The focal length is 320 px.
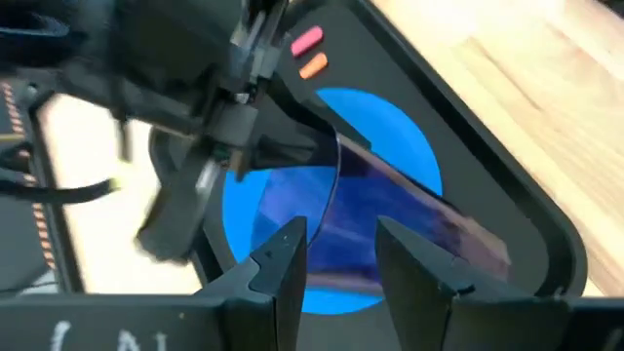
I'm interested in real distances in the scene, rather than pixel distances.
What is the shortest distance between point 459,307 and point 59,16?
17.1 cm

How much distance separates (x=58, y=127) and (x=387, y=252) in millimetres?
659

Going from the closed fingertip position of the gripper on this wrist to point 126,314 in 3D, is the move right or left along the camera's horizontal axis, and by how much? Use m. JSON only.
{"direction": "left", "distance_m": 0.031}

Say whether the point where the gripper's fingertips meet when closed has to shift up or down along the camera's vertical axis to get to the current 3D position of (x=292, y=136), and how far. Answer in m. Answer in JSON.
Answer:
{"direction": "up", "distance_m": 0.042}

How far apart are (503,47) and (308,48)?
0.749ft

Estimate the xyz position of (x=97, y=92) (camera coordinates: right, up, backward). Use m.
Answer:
(-0.101, 0.040, -0.146)

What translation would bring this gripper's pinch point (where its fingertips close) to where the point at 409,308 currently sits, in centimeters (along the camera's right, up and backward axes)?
(1.4, -1.4, 2.9)

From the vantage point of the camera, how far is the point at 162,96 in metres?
0.149

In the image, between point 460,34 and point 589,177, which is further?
point 460,34

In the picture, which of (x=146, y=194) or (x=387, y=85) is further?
(x=146, y=194)

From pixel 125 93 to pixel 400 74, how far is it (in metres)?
0.306

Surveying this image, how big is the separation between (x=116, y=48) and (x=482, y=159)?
321mm

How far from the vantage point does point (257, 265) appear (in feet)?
0.229

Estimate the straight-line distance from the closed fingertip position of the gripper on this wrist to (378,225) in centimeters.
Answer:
1.3

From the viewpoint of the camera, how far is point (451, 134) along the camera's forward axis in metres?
0.340

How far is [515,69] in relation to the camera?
0.333 m

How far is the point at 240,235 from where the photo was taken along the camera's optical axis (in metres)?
0.367

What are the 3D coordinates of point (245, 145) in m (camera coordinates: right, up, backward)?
(-0.035, 0.017, -0.159)

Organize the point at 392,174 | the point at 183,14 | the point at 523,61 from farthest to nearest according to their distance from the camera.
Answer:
the point at 523,61, the point at 392,174, the point at 183,14

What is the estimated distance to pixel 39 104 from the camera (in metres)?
0.566

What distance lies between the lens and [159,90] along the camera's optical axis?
5.81 inches

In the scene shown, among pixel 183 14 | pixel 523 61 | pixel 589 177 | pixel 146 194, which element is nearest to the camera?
pixel 183 14

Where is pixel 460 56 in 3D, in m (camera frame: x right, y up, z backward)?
(0.165, 0.138, -0.354)

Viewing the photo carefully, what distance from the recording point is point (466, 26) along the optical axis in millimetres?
358

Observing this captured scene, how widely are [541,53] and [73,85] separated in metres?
0.405

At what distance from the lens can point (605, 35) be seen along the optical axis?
31.2 centimetres
